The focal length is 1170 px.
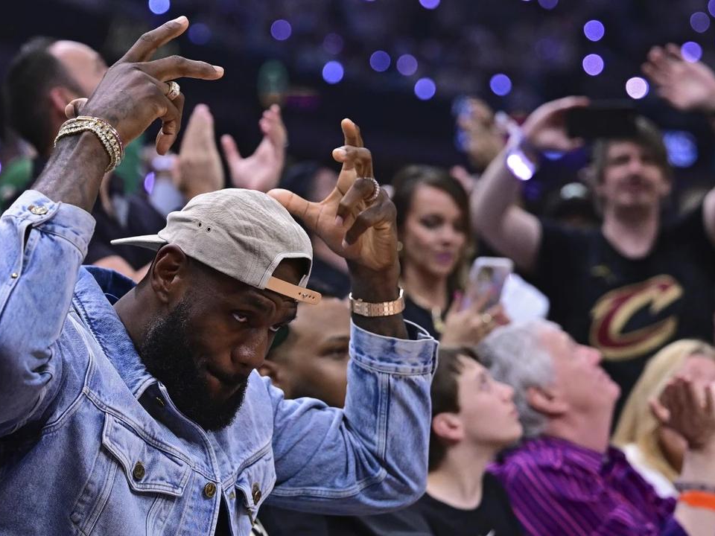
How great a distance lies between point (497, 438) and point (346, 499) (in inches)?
36.5

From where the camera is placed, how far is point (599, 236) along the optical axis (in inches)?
170

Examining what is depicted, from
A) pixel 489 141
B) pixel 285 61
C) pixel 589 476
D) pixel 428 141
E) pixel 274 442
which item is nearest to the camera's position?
pixel 274 442

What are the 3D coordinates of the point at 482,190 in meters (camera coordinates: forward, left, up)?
(4.28, -0.46, 0.29)

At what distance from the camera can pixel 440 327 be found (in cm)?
351

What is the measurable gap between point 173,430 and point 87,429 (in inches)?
7.3

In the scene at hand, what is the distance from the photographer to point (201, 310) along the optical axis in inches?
69.4

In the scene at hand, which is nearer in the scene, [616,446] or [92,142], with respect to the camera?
[92,142]

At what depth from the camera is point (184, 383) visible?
5.81 feet

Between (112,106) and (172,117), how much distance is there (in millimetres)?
118

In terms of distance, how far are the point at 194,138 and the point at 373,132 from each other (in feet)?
42.8

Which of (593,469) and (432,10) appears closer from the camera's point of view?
(593,469)

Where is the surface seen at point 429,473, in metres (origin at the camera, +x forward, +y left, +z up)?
(2.97, -0.18, -0.52)

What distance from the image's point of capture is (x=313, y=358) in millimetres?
2767

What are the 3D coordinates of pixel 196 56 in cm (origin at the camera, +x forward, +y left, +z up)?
(1193, 163, 215)

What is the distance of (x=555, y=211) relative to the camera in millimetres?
5322

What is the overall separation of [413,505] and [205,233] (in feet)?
4.14

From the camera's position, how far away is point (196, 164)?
3123mm

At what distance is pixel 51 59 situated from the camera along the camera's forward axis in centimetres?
319

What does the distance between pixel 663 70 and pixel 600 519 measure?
191 cm

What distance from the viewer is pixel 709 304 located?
169 inches

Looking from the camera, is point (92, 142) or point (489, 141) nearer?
point (92, 142)

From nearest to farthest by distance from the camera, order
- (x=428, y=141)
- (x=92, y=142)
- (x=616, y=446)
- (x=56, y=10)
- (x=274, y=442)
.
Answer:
(x=92, y=142) < (x=274, y=442) < (x=616, y=446) < (x=56, y=10) < (x=428, y=141)
